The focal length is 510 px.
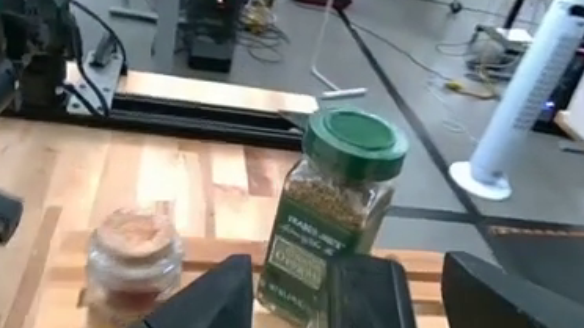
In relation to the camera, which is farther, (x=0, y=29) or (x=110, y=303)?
(x=0, y=29)

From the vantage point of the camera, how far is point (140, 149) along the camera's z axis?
67.7 centimetres

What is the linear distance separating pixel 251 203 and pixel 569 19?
5.942 ft

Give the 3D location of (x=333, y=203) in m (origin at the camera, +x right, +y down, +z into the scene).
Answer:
(0.018, 0.017, 0.224)

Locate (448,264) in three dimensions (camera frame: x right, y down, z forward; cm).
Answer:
(3.2, 2.1, 10.4)

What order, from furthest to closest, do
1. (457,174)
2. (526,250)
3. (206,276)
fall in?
(457,174) > (526,250) > (206,276)

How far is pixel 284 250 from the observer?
23.9cm

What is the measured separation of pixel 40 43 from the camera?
593mm

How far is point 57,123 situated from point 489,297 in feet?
2.305

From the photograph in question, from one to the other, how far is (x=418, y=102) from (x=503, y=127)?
32.10 inches

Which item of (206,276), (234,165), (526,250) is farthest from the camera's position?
(526,250)

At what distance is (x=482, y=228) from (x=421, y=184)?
0.326 metres

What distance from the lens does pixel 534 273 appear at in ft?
5.860

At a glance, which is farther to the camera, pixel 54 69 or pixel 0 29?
pixel 54 69

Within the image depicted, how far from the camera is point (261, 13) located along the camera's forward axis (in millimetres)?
3482

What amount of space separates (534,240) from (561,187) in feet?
1.927

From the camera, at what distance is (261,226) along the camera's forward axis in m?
0.595

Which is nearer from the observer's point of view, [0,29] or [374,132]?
[374,132]

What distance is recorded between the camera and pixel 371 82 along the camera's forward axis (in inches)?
121.46

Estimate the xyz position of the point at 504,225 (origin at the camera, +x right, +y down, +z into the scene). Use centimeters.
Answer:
(85.2, 24.6, 202.1)

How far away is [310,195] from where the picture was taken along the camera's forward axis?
22.4 centimetres

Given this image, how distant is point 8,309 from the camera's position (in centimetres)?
42.9

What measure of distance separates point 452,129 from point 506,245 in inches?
39.24
